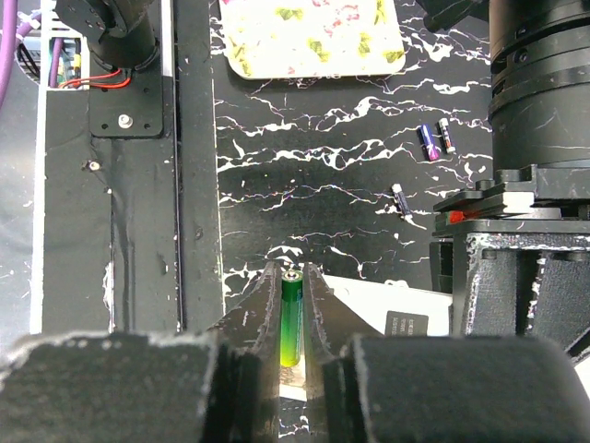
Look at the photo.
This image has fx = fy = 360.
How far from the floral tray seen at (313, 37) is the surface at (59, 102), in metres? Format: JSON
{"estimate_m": 0.287}
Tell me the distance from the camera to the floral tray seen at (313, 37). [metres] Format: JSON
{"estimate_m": 0.429}
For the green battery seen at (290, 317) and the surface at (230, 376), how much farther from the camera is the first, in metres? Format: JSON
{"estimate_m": 0.092}
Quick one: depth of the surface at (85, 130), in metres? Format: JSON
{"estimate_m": 0.360}
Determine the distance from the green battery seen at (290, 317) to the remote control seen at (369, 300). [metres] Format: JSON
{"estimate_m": 0.035}
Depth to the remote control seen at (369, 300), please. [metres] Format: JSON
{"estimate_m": 0.151}
